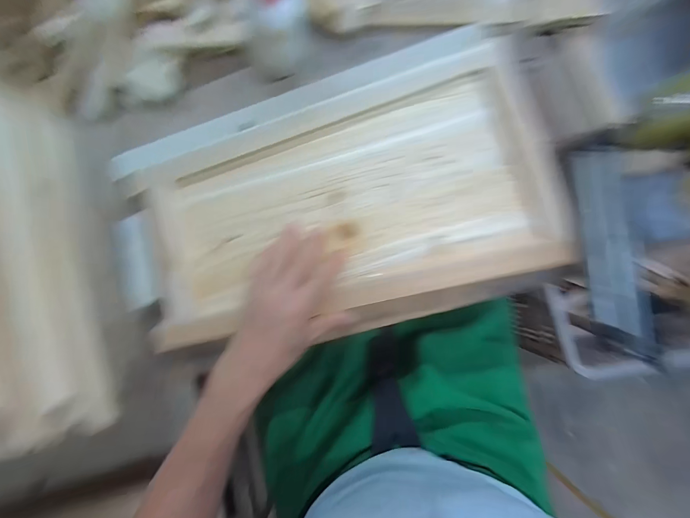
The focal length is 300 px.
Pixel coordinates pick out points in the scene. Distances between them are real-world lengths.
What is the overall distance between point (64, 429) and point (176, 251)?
23.8cm

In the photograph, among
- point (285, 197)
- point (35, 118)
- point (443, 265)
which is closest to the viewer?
point (443, 265)

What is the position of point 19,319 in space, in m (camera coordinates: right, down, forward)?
(-0.370, 0.068, 0.341)

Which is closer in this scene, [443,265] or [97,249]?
[443,265]

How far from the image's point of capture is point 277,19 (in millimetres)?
303

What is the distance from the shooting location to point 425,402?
0.356 m

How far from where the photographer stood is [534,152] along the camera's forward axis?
12.57 inches

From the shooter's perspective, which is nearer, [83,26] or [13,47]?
[83,26]

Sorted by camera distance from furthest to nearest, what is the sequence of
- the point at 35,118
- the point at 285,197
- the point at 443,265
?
1. the point at 35,118
2. the point at 285,197
3. the point at 443,265

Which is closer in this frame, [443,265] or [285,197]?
[443,265]

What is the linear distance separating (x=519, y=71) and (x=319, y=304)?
335 mm

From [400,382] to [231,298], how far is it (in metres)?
0.227

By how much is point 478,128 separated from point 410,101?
82 millimetres

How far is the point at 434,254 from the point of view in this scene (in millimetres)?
321

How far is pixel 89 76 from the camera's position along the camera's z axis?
357mm

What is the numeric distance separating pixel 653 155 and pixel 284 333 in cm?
35.8

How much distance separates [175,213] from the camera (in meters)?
0.340

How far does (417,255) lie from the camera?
12.78 inches

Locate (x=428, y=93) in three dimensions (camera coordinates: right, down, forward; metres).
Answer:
(0.096, -0.190, 0.345)

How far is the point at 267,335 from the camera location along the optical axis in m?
0.273

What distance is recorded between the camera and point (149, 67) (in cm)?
35.8

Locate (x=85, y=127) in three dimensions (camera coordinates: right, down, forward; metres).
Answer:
(-0.321, -0.163, 0.372)

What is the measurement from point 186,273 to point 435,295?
273 mm
